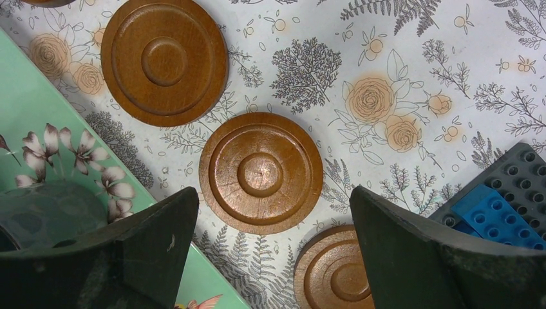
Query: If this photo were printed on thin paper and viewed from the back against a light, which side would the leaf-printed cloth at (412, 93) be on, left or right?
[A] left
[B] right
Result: A
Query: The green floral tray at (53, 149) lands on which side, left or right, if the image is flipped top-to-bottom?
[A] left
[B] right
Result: A
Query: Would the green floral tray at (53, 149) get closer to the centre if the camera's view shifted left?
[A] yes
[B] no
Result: A
